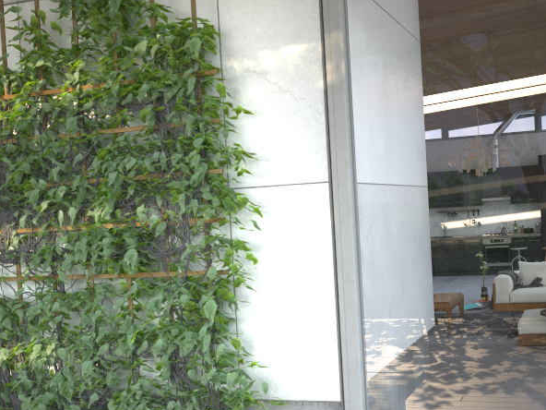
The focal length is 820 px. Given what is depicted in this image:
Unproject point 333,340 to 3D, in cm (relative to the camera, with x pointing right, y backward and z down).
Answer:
(26, -347, 58)

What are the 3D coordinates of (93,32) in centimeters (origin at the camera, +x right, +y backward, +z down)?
(-81, -377, -78)

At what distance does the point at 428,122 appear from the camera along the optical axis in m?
3.34

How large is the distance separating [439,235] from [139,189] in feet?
4.30

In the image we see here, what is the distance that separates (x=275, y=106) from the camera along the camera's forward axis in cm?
356

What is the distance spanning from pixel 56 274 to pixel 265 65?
4.47 ft

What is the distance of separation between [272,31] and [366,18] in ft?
1.36

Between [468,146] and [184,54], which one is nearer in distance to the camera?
[468,146]

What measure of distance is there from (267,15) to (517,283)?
5.07 ft

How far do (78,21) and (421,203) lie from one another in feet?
5.84

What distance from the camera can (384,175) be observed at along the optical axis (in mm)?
3404

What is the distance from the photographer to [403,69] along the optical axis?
3.37 metres

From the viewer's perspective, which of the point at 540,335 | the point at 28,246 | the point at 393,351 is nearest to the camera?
the point at 540,335

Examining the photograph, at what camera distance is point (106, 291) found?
12.2 feet

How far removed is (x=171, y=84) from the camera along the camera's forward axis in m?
3.55

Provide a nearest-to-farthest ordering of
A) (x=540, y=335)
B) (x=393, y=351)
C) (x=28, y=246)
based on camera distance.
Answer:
(x=540, y=335) → (x=393, y=351) → (x=28, y=246)

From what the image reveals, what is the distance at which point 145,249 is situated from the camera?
364 centimetres

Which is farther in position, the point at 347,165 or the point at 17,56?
the point at 17,56

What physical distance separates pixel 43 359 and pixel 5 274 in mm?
429

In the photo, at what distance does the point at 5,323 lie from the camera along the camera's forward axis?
3856mm

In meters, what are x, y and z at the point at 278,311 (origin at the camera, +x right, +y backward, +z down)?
(0.03, -3.56, 0.47)

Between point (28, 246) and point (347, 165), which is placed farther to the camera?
point (28, 246)

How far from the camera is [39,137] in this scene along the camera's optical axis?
3731mm
